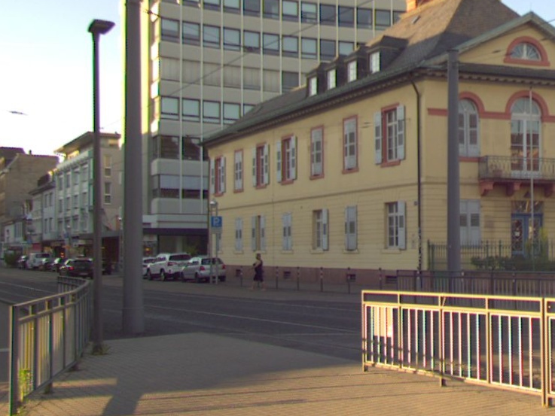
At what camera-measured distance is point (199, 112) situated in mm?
67163

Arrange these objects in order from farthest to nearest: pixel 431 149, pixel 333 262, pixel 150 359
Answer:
pixel 333 262, pixel 431 149, pixel 150 359

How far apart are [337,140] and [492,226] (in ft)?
31.9

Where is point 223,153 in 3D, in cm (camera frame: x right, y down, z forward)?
(-335, -347, 5135)

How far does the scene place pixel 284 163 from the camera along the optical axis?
141ft

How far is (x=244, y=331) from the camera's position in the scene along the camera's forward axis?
1495 cm

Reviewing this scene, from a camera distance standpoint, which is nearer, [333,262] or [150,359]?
[150,359]

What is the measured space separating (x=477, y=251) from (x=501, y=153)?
4.25m

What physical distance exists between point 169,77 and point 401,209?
127ft

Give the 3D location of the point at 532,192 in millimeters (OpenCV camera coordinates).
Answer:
(9815, -621, 27860)

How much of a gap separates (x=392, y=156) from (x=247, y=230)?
15781 mm

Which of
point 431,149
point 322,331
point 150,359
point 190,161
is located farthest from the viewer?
point 190,161

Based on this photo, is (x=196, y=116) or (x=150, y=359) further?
(x=196, y=116)

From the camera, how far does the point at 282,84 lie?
69.6m

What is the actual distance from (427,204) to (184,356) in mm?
21013

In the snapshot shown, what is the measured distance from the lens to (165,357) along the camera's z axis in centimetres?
1085

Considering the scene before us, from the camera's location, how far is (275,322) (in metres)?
16.6

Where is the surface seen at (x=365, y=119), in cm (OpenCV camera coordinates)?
(412, -403, 3496)

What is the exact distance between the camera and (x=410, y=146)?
31.5 meters

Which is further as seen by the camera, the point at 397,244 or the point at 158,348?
the point at 397,244

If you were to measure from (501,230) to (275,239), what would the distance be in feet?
52.6

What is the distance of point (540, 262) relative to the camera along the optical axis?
25576 mm

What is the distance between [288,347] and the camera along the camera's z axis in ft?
38.4
